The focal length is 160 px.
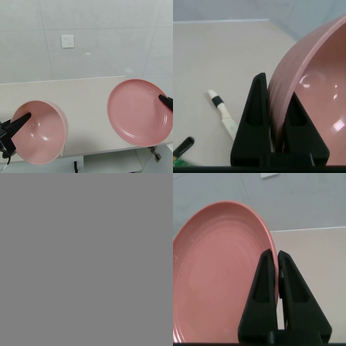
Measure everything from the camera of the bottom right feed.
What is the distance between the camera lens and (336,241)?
1.738 feet

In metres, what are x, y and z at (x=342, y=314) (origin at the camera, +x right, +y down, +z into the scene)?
(0.180, 0.119, 0.331)

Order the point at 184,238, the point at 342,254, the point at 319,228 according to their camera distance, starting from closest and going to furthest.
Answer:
the point at 184,238 < the point at 342,254 < the point at 319,228

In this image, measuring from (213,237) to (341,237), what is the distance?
49.4cm

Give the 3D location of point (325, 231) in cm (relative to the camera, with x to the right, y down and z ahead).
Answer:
(25.4, -10.7, 59.9)

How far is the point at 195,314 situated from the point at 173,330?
0.03 meters

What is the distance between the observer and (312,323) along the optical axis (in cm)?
6.6

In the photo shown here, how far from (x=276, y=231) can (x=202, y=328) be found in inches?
24.46

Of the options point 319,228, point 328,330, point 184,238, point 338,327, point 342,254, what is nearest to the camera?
point 328,330

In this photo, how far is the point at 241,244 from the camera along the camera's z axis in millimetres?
160

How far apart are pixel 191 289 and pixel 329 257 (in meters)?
0.42

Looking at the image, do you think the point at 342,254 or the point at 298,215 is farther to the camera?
the point at 298,215

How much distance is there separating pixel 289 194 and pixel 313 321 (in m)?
0.72

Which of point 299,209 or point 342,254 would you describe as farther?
point 299,209

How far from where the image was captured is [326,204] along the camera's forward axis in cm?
65.1

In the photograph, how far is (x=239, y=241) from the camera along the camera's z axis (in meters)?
0.16

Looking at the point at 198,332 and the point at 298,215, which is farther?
the point at 298,215

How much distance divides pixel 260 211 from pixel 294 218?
0.19m

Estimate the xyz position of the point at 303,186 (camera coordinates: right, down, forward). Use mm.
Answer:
(184, -305, 647)

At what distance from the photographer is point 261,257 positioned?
0.11 metres

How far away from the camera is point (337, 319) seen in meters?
0.33

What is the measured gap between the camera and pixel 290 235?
660mm

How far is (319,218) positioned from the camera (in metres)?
0.70
